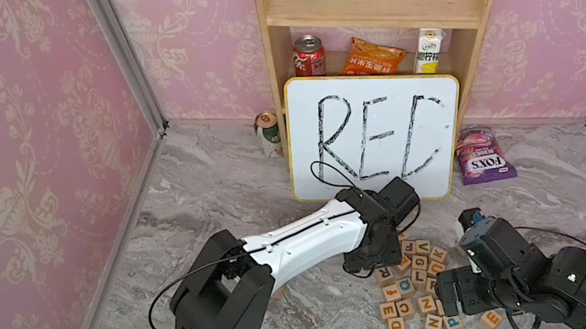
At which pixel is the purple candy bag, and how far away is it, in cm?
(481, 158), 110.8 cm
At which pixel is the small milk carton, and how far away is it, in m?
(430, 42), 0.896 m
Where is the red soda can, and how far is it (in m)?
(308, 51), 0.908 m
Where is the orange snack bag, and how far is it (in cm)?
(363, 58), 99.5 cm
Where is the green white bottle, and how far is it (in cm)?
(267, 126), 107.3 cm
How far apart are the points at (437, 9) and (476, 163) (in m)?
0.426
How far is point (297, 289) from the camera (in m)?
0.932
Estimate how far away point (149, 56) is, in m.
1.108
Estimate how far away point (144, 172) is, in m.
1.194
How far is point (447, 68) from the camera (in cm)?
104.3
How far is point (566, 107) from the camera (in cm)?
123.9
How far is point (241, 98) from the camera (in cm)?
118.9
